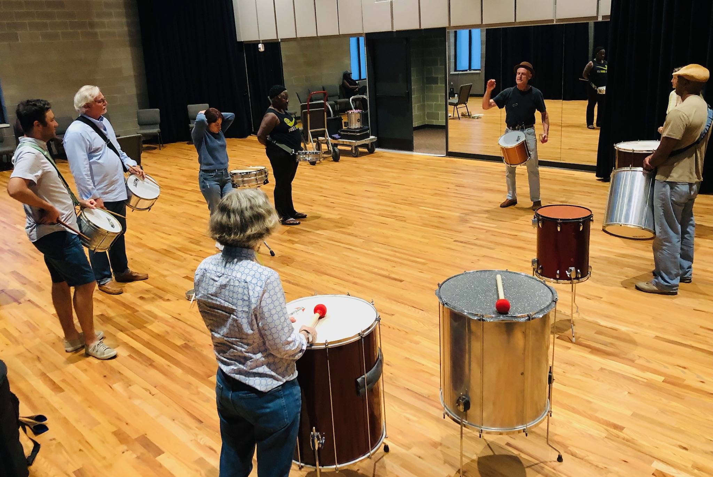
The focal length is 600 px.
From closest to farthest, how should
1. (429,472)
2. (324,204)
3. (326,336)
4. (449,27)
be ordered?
(326,336)
(429,472)
(324,204)
(449,27)

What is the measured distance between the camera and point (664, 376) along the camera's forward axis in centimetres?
331

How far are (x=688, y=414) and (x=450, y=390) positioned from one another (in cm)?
138

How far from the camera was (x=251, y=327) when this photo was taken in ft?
6.54

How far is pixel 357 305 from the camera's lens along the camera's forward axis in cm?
253

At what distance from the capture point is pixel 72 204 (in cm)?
362

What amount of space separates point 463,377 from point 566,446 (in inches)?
31.8

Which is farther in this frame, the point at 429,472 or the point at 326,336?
the point at 429,472

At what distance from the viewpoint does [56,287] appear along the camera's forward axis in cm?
376

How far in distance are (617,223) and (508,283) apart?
1.86 metres

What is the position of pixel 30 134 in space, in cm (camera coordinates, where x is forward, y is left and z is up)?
(338, 184, 58)

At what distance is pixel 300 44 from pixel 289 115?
727 centimetres

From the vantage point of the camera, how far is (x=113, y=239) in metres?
4.00

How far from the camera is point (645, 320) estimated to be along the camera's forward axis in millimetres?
3938

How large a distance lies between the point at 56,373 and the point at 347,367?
7.81ft

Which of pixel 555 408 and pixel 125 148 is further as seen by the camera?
pixel 125 148

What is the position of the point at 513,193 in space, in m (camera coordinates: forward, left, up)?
(6.60, -1.73, 0.50)

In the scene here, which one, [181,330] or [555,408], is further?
[181,330]

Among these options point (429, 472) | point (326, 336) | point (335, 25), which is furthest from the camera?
point (335, 25)

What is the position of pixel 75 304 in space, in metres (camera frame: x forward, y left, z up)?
(3.76, 1.76, -0.41)

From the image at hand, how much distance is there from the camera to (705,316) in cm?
394

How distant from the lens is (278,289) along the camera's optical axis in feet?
6.61

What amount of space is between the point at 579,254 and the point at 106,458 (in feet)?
9.19
